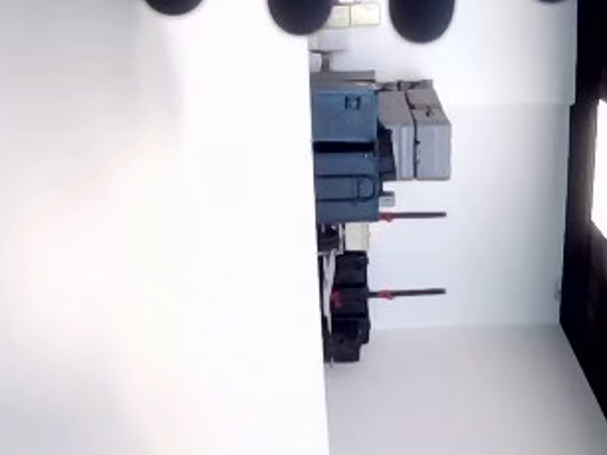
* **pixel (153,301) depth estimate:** 15.5 centimeters
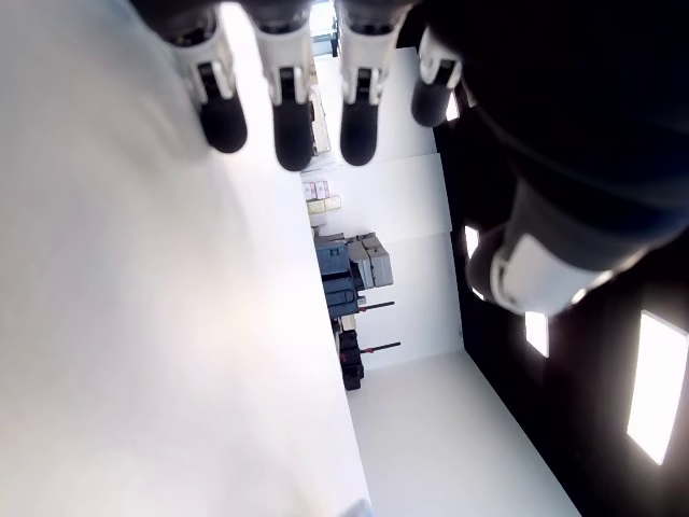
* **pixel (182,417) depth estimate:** 8.0 centimeters
